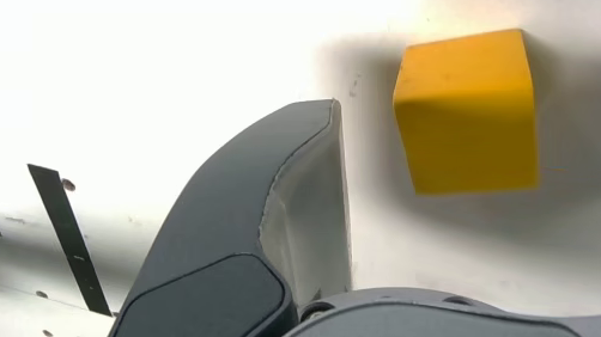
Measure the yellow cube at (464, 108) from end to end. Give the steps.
Actual size ≈ 5.4 cm
Endpoints: (455, 39), (476, 193)
Apparent size = √((476 - 455)² + (193 - 39)²) = 155 px
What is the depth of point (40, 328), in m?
0.400
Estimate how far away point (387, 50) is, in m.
0.176
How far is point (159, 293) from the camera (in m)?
0.071
